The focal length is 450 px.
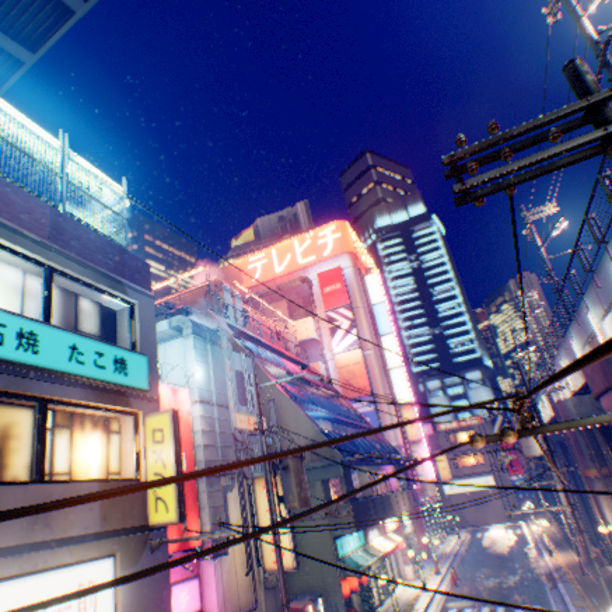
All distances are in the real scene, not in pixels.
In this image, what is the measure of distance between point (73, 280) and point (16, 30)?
14208 mm

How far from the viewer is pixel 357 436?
281cm

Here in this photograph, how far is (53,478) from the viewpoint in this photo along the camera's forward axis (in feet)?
27.7

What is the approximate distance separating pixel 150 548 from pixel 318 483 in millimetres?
12101

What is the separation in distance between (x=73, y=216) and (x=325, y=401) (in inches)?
899

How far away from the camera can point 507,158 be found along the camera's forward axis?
17.7ft

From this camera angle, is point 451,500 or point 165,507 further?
point 451,500

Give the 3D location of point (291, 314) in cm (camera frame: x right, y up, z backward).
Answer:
(-176, -97, -4824)

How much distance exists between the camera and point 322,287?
46847mm

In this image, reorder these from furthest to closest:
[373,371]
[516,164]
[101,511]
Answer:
[373,371] → [101,511] → [516,164]

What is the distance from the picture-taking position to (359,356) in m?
43.2

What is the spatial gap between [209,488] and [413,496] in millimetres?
23598

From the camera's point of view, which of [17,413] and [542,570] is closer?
[17,413]

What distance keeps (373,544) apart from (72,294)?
2112cm

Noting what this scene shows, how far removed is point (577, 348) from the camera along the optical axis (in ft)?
77.4

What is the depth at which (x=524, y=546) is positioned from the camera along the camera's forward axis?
124 ft

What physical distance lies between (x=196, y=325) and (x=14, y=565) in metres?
10.9

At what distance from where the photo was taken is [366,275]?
5187cm

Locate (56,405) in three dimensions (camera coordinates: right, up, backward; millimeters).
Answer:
(-5335, -2129, -8961)

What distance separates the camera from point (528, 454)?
18607mm

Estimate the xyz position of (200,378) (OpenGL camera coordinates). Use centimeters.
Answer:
(-393, -270, -1610)

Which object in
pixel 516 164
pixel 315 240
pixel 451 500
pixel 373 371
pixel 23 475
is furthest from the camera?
pixel 451 500

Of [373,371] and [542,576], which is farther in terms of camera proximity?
[373,371]
